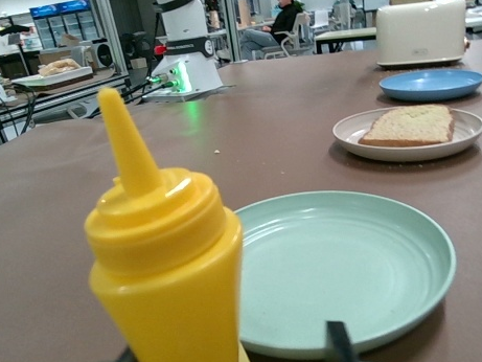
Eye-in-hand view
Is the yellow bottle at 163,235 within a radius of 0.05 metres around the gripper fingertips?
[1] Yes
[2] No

[2]

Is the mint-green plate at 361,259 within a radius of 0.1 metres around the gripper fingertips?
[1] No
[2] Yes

[1]

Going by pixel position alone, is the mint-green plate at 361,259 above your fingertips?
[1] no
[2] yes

[2]

